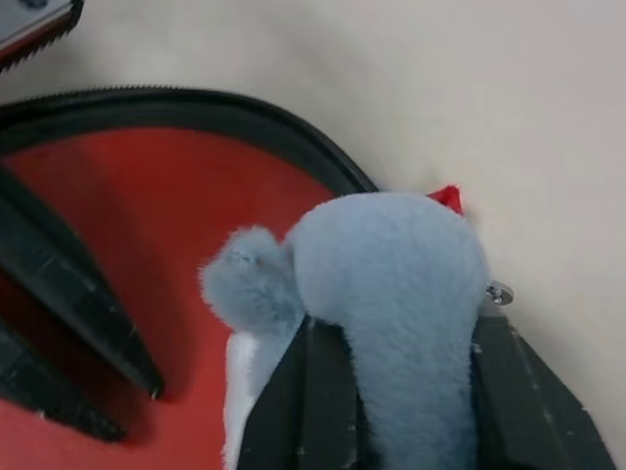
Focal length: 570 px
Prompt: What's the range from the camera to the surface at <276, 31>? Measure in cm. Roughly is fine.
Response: ~21 centimeters

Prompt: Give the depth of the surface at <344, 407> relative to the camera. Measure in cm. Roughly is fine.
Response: ~6 centimeters

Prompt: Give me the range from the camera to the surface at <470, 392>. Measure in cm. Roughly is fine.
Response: ~7 centimeters

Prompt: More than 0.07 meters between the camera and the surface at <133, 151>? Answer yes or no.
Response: yes

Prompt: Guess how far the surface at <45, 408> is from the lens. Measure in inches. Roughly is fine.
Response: ~5 inches

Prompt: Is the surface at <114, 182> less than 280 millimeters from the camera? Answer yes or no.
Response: yes

